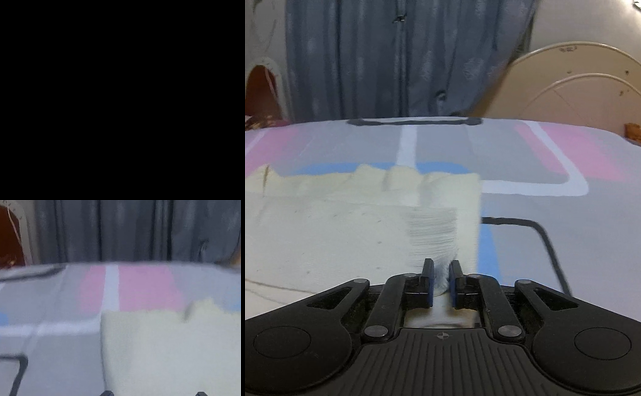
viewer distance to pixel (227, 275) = 39.8 centimeters.
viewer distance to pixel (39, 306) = 32.8 centimeters.
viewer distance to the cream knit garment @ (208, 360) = 20.7 centimeters.
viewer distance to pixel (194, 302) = 28.9 centimeters.
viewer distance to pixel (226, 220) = 109.4 centimeters.
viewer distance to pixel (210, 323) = 26.1 centimeters.
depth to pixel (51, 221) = 118.9 centimeters.
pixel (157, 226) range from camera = 118.7 centimeters.
